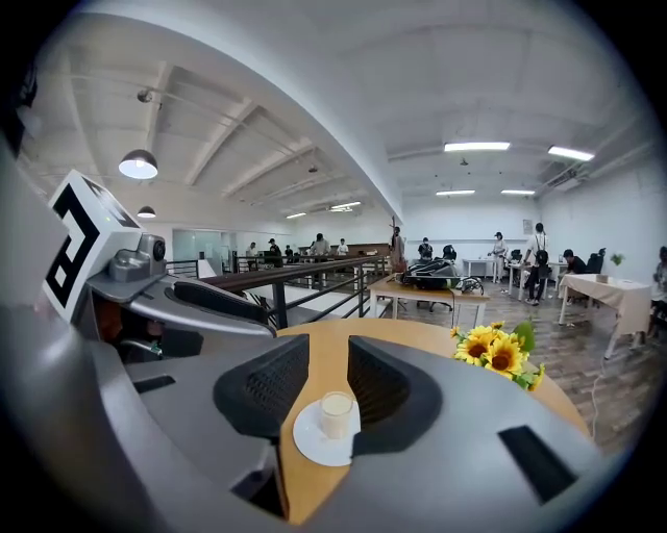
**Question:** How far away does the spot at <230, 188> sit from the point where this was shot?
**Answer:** It's about 16.4ft away.

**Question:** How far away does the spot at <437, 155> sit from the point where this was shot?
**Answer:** It's about 10.3ft away.

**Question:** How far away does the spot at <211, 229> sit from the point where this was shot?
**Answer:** It's about 16.6ft away.

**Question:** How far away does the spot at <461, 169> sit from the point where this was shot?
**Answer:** It's about 11.4ft away.

